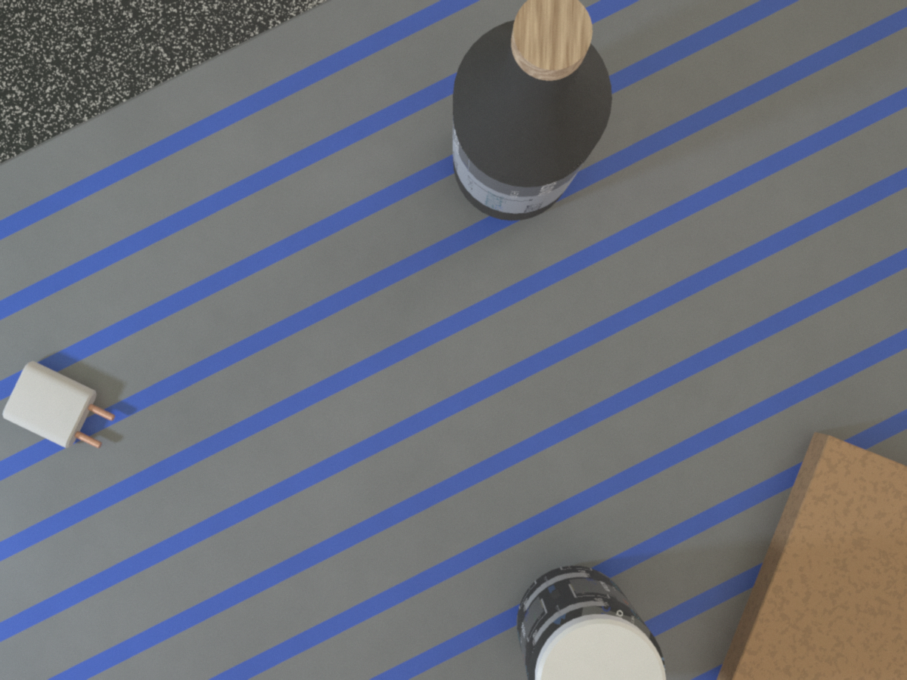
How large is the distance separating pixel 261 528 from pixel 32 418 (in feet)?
0.52

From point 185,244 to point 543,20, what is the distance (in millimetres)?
368

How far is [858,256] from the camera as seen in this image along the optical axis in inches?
29.36

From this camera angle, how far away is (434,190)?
29.38 inches

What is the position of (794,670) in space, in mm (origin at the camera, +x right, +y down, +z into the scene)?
(207, 200, 713)

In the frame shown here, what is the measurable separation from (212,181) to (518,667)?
14.32 inches

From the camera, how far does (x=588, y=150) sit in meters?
0.56

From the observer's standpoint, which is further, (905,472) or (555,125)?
(905,472)

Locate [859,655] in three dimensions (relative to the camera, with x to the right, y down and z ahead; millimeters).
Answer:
(246, 191, 713)

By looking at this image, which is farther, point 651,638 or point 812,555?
point 812,555

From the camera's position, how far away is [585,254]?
74.6 centimetres

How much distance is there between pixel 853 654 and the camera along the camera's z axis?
2.339 ft

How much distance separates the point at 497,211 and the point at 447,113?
81 millimetres

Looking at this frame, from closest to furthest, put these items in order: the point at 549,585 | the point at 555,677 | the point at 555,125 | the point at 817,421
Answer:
the point at 555,125 < the point at 555,677 < the point at 549,585 < the point at 817,421

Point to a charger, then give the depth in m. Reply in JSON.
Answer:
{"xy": [52, 406], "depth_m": 0.731}

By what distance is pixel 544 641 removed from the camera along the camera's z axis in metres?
0.62

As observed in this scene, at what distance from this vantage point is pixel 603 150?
747 mm

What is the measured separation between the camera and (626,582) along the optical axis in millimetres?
743
